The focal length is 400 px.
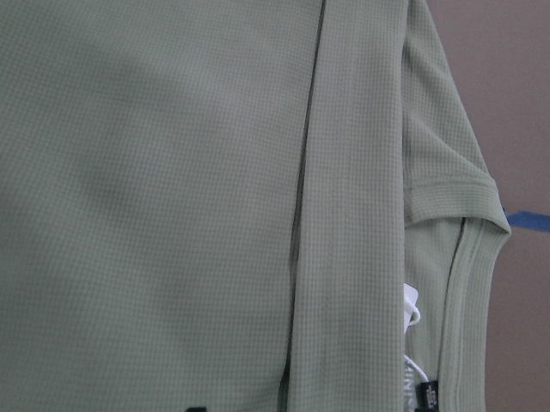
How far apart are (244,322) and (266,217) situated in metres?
0.049

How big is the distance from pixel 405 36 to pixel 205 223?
0.166 m

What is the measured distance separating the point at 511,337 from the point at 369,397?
89mm

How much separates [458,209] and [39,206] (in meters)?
0.204

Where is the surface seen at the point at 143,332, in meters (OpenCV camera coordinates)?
(-0.055, 0.053, 0.164)

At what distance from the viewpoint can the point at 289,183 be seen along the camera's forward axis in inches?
7.85

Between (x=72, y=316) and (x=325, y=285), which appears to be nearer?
(x=72, y=316)

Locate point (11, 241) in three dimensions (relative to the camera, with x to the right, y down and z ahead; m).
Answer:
(-0.109, 0.015, 0.163)

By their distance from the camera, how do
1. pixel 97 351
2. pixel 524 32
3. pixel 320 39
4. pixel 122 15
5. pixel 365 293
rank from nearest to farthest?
pixel 97 351 → pixel 365 293 → pixel 122 15 → pixel 320 39 → pixel 524 32

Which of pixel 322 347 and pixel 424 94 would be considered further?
pixel 424 94

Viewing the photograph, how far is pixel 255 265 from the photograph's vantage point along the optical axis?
184 millimetres

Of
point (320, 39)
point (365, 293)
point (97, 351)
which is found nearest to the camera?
point (97, 351)

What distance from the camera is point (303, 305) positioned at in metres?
0.180

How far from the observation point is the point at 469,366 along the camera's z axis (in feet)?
0.644

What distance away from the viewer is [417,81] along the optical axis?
0.774 ft

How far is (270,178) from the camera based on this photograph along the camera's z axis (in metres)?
0.197

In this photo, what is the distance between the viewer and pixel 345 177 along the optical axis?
19.9 centimetres

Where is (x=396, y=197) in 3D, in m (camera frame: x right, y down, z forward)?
(0.059, -0.003, 0.196)

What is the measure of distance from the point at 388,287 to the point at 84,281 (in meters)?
0.132

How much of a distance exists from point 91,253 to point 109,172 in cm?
3.7

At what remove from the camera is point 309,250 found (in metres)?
0.186

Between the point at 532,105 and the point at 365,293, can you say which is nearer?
the point at 365,293

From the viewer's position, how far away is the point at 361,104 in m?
0.213
